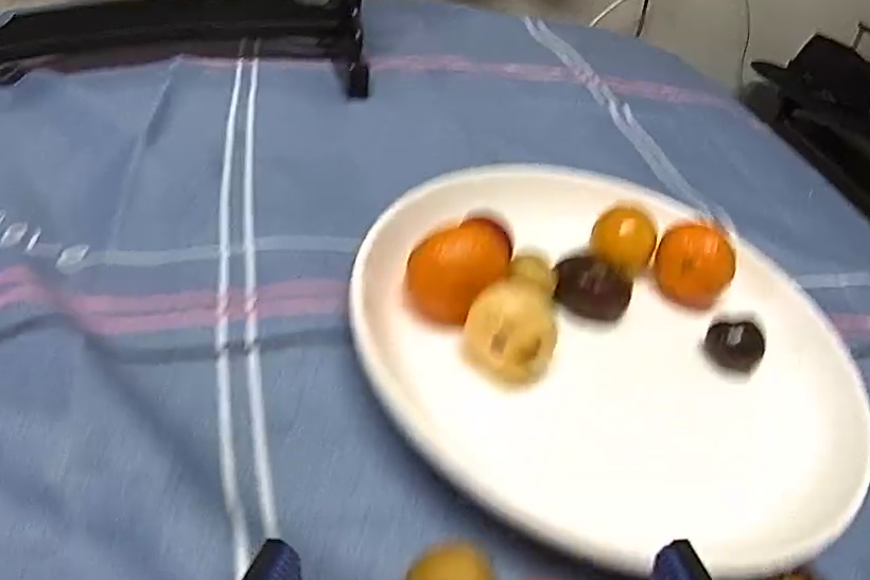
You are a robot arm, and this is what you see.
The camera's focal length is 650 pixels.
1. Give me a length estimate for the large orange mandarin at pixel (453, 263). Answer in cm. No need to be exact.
5 cm
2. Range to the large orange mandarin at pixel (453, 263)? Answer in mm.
269 mm
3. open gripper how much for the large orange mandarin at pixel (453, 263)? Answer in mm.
33 mm
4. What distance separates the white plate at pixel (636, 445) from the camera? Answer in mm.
271 mm
